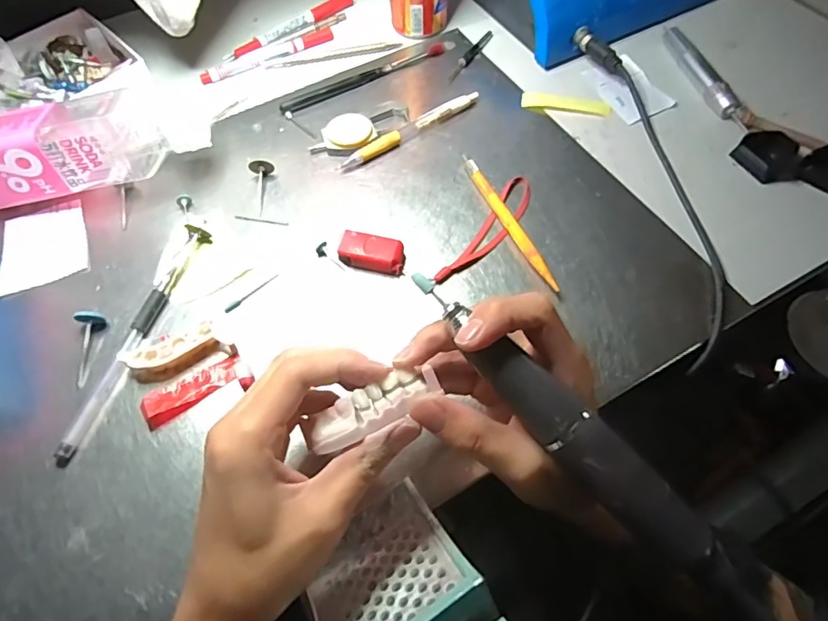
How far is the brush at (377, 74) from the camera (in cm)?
47.6
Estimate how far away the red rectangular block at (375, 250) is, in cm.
36.1
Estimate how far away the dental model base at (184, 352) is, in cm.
32.5
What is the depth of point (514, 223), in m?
0.373
